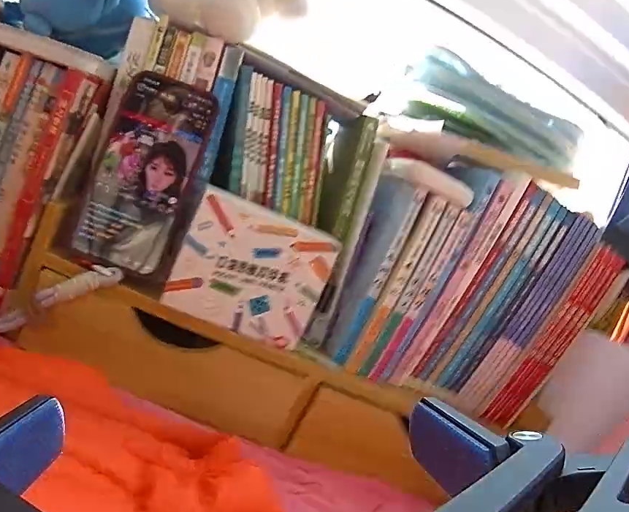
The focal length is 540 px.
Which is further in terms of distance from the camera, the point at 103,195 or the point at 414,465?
the point at 414,465

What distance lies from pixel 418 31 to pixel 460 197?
10.33 inches

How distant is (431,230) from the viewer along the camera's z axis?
0.446 meters

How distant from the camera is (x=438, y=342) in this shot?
491 millimetres

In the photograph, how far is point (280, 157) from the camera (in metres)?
0.465

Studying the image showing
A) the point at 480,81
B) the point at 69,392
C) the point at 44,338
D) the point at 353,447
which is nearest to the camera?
the point at 69,392

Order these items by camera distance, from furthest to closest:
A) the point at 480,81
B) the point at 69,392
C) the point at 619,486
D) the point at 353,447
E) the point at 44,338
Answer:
the point at 480,81 > the point at 353,447 > the point at 44,338 > the point at 69,392 > the point at 619,486

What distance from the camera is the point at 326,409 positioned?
1.424 feet

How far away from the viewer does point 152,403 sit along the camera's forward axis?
40.5cm

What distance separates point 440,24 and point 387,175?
0.256m

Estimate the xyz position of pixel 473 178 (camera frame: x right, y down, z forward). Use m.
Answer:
(0.141, -0.068, 0.469)

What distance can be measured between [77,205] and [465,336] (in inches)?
14.18

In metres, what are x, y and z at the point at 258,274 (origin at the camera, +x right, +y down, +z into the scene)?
(-0.042, 0.014, 0.409)

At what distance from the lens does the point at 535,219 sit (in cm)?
48.5

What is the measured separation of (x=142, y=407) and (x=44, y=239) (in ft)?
0.490

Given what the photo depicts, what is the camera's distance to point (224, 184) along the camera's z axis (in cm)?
46.2

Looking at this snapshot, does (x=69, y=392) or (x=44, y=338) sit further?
(x=44, y=338)

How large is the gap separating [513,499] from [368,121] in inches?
16.69

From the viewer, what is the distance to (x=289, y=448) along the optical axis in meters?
0.436

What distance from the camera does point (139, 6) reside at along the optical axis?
0.434m

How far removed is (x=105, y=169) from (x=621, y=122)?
2.150ft

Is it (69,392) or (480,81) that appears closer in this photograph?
(69,392)

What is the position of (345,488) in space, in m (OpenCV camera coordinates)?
(0.029, 0.191, 0.424)
